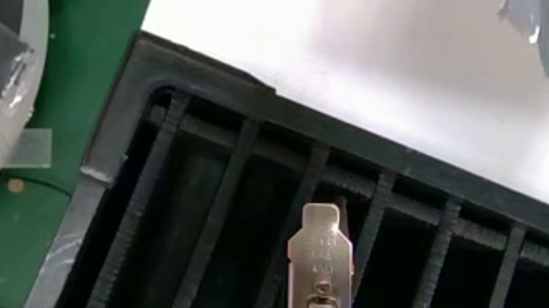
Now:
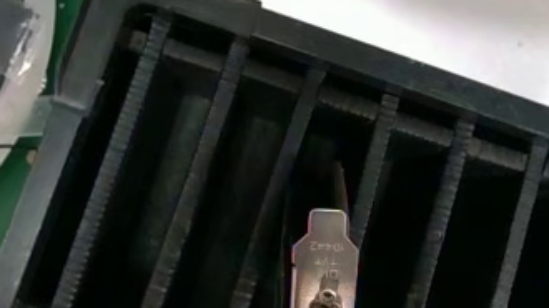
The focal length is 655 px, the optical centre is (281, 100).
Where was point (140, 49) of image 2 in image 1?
[159, 122]
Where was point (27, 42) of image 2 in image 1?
[20, 75]
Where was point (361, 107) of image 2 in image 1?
[359, 185]
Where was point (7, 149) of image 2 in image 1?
out of view
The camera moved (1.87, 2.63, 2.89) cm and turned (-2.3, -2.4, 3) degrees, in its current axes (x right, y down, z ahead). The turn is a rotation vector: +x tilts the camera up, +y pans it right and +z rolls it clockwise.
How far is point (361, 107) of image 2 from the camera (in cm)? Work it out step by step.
Match in image 1: (359, 185)
Lens distortion: small
With the camera's turn undone = (359, 185) rotated by (2.3, 2.4, -3) degrees = (390, 154)
Parallax in y = 154 − 107 = 47 px
Pixels from centre = 154 − 100 = 54 px
Depth = (focal length × move down − pixels from centre × move ahead) ÷ parallax = (655 × 2.63 − 54 × 2.89) ÷ 47 = (1722.65 − 156.06) ÷ 47 = 1566.59 ÷ 47 = 33.3 cm
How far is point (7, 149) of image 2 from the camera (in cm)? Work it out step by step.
Match in image 1: out of view, so can't triangulate
Depth by eye ≈ 96.7 cm
